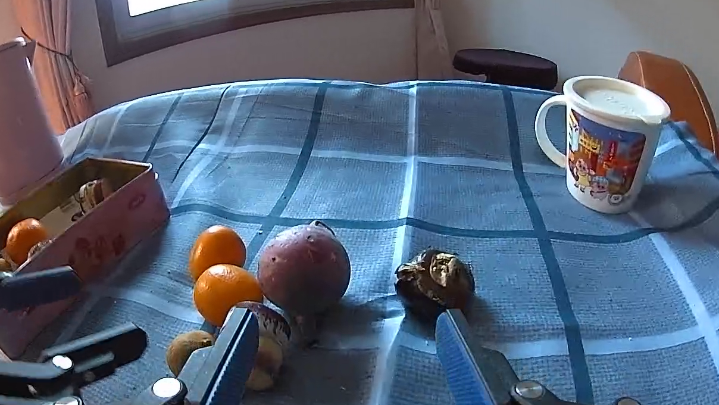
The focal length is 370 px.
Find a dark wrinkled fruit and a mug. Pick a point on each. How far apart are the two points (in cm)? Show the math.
Dark wrinkled fruit: at (431, 284), depth ≈ 18.4 cm
Mug: at (613, 117), depth ≈ 20.6 cm
Difference in the image plane ≈ 18.6 cm
Depth difference = 20.6 − 18.4 = 2.2 cm
Distance = √(difference in the image plane² + depth difference²) = √(18.6² + 2.2²) = 18.7 cm
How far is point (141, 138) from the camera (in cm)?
41.9
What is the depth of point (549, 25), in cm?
178.0
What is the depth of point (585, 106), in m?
0.221
